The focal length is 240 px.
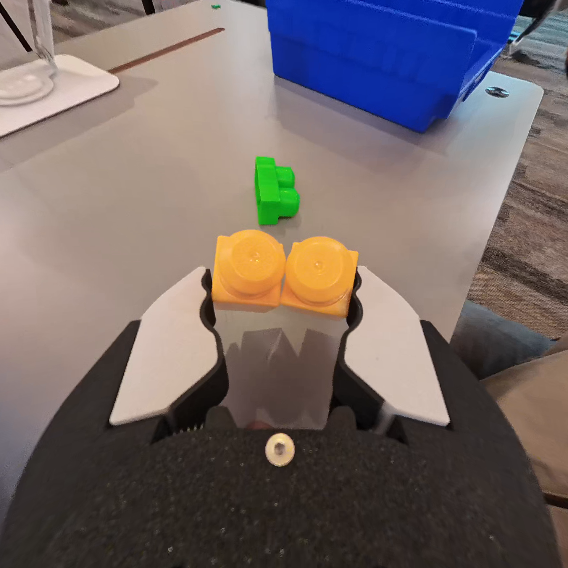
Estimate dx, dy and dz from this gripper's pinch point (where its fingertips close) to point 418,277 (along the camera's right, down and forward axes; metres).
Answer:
(0.122, 0.004, 0.072)

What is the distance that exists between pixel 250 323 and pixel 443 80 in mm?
342

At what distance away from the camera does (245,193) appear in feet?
0.858

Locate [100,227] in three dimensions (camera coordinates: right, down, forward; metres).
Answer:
(-0.179, -0.055, 0.232)

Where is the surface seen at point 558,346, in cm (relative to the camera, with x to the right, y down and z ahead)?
(32.1, 7.3, 27.8)

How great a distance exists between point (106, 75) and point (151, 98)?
0.333ft

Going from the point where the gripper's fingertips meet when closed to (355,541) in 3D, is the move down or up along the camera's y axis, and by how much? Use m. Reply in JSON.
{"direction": "down", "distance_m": 0.051}

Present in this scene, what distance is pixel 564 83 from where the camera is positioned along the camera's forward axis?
205.5 centimetres

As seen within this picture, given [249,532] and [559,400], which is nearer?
[249,532]

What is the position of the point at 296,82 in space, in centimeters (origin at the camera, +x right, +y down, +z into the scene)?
(2.0, -32.4, 38.4)

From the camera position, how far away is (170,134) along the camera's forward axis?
1.017 feet

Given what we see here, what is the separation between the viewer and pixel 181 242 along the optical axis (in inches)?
8.92

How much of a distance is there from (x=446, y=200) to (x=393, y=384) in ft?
0.908

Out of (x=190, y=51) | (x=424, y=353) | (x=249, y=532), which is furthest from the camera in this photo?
(x=190, y=51)

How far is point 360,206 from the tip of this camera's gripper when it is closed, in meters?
0.159

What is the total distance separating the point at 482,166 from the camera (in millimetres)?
296

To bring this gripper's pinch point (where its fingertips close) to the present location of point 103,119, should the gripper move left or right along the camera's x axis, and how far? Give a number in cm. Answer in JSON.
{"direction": "left", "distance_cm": 24.3}

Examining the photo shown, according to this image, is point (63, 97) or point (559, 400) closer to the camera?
point (559, 400)

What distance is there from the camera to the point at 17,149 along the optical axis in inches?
11.24

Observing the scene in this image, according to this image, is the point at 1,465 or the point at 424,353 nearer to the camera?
the point at 424,353

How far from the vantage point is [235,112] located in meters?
0.340

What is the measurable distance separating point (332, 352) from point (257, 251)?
120mm

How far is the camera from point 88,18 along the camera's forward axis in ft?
7.964

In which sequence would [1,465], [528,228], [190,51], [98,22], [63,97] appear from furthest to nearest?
[98,22] → [528,228] → [190,51] → [63,97] → [1,465]

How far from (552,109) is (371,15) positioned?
2720 mm

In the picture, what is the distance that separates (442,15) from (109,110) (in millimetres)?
516

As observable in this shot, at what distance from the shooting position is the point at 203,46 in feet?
1.462
